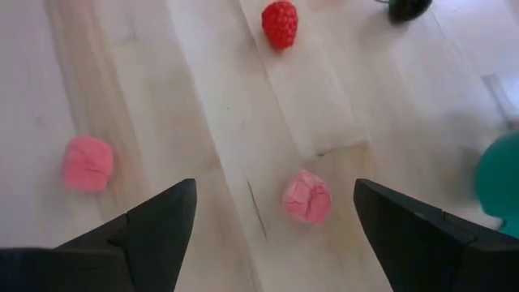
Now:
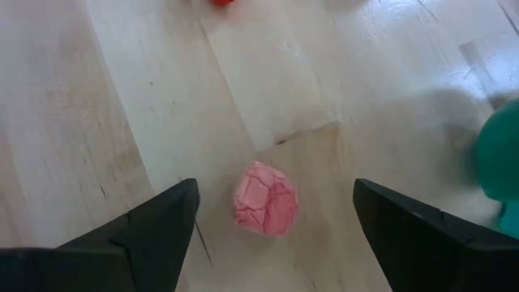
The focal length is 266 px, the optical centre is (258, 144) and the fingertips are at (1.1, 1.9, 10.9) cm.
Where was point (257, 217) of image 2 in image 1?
[302, 209]
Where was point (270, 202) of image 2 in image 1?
[311, 199]
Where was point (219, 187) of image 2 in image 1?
[274, 186]
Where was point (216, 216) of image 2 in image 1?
[272, 206]
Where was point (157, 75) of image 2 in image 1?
[232, 102]
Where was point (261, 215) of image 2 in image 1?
[304, 207]
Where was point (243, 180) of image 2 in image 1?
[292, 182]
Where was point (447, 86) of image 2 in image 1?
[465, 111]
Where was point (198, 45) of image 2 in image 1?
[260, 80]
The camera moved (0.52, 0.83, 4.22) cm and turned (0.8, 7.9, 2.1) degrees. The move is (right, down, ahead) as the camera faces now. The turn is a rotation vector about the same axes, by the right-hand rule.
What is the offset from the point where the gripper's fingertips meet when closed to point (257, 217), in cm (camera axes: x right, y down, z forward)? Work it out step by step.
Match in image 1: (302, 209)
Lens distortion: small
Corrected for the turn = (302, 209) rotated by (-0.8, -7.9, -2.1) degrees = (267, 211)
Shift in x = 267 - 257 = 10 px
Pixels from centre = 267 - 258 = 9 px
Depth = (focal length · move right - pixels from centre · move ahead) / shift = (266 · 0.52 - 9 · 4.22) / 10 = (138.32 - 37.98) / 10 = 100.34 / 10 = 10.0 cm
Right of the camera = (x - centre x) · depth / focal length = (257 - 258) · 10.0 / 266 = 0.0 cm
Down from the camera = (y - centre y) · depth / focal length = (217 - 144) · 10.0 / 266 = 2.7 cm
From the fingertips = (right, down, depth) - fingertips = (0.0, 2.7, 10.0) - (1.1, 1.9, 10.9) = (-1.1, 0.8, -0.9) cm
If I closed now, would that point be between the fingertips? yes
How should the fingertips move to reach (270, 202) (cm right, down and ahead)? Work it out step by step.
Match in image 1: (311, 199)
Lens distortion: small
Corrected for the turn = (311, 199) rotated by (-0.8, -7.9, -2.1) degrees = (276, 201)
Shift in x = 276 - 270 = 6 px, too small to triangulate
Estimated depth ≈ 9.6 cm
Right of the camera = (x - centre x) · depth / focal length = (270 - 258) · 9.6 / 266 = 0.4 cm
Down from the camera = (y - centre y) · depth / focal length = (202 - 144) · 9.6 / 266 = 2.1 cm
From the fingertips = (right, down, depth) - fingertips = (0.4, 2.1, 9.6) - (1.1, 1.9, 10.9) = (-0.7, 0.2, -1.3) cm
If I closed now, would that point be between the fingertips? yes
